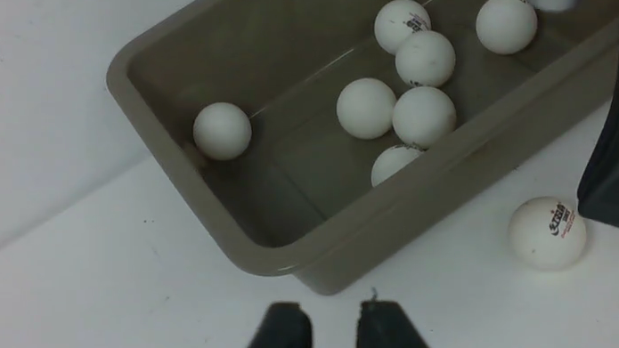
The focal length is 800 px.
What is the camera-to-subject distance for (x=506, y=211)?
0.475 metres

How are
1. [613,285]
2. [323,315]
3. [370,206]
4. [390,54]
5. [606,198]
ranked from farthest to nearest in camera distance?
[390,54]
[323,315]
[613,285]
[370,206]
[606,198]

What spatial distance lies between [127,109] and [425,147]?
0.602ft

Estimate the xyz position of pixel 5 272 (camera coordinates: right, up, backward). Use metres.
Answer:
(-0.208, -0.068, -0.556)

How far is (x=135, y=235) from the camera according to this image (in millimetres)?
545

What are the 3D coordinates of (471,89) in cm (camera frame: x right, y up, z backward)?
(10.9, 5.7, -54.1)

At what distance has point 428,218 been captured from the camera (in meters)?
0.463

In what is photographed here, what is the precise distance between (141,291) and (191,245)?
0.140 feet

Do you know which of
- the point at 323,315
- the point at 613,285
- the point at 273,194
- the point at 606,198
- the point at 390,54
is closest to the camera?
the point at 606,198

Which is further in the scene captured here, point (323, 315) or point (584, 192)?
point (323, 315)

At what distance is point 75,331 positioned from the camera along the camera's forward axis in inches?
19.99

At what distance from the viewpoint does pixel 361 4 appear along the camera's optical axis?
0.588 m

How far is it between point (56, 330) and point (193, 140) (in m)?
0.153

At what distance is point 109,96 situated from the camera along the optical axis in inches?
21.53

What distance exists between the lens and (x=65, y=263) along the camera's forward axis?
547 mm

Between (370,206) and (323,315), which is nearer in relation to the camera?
(370,206)

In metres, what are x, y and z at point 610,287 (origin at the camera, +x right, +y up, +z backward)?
(0.160, -0.061, -0.428)

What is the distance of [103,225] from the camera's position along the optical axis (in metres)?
0.559

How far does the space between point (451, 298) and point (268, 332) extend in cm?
36.0

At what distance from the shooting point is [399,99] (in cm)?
51.1

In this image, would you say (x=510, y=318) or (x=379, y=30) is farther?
(x=379, y=30)

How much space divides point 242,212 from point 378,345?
1.414 ft

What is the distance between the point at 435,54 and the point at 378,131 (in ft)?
0.205
